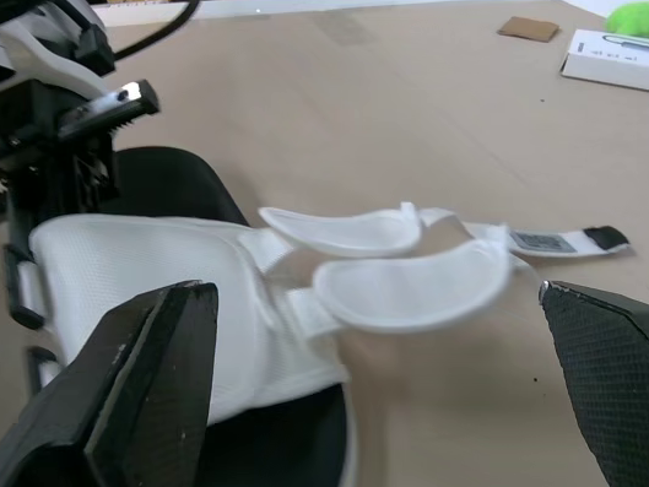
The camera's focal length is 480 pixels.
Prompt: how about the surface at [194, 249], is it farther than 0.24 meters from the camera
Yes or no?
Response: No.

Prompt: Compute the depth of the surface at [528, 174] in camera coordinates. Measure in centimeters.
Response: It's 33.9 centimeters away.

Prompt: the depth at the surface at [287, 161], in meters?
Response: I'd estimate 0.343 meters.

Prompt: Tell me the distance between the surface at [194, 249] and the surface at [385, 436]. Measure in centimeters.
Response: 10.0 centimeters or so.

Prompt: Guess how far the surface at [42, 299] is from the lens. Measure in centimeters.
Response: 17.9 centimeters or so.

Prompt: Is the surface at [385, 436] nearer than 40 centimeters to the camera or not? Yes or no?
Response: Yes.

